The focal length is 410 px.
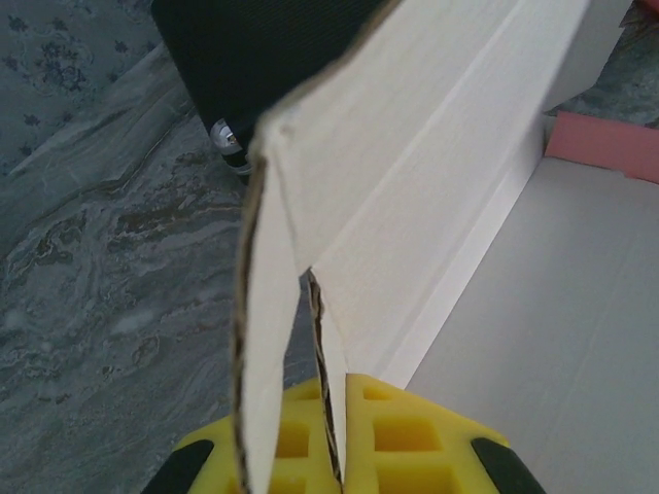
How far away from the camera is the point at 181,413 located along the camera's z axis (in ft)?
0.77

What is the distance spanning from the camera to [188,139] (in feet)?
1.13

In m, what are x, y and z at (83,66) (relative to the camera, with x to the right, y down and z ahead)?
(-0.254, -0.184, 0.405)

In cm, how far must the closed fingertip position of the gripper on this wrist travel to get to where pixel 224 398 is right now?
16.3

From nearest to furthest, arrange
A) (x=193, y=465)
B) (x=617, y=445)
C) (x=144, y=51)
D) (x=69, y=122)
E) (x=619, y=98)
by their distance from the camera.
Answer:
(x=193, y=465)
(x=617, y=445)
(x=619, y=98)
(x=69, y=122)
(x=144, y=51)

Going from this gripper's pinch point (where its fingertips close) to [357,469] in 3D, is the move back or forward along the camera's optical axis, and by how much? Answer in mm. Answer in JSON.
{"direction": "back", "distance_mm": 37}

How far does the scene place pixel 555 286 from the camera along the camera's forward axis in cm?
21.0

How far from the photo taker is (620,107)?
24.8cm

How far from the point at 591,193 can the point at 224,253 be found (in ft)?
0.76

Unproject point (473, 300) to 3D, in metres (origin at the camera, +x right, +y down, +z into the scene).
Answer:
(0.075, 0.028, 0.218)

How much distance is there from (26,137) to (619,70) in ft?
1.70

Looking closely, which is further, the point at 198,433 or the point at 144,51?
the point at 144,51

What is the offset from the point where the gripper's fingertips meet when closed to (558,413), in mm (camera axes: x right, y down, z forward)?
(103, 42, 93)

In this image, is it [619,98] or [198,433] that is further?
[619,98]

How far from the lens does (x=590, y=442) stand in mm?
178

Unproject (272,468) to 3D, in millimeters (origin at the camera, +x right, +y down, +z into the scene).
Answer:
(-9, 31, 56)

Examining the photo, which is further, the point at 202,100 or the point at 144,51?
the point at 144,51

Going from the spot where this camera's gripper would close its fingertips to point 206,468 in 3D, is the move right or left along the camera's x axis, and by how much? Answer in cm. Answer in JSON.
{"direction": "left", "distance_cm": 1.9}

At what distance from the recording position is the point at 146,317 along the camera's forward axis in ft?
0.90

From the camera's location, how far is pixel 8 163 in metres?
0.40

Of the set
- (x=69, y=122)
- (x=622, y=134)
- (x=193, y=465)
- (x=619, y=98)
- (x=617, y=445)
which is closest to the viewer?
(x=193, y=465)

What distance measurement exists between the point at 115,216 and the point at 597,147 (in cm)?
34.1

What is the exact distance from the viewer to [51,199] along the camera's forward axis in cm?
35.8

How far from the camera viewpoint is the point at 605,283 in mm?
205

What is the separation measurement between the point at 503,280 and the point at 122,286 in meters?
0.26

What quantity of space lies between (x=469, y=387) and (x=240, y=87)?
8.57 inches

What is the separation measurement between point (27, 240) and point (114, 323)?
142 mm
